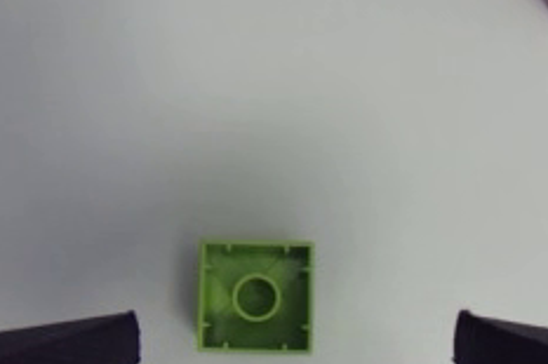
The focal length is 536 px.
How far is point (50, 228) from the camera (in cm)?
16.4
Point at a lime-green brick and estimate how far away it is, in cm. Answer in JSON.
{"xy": [257, 301], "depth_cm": 15.1}
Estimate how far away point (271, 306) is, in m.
0.15
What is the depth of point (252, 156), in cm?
17.5
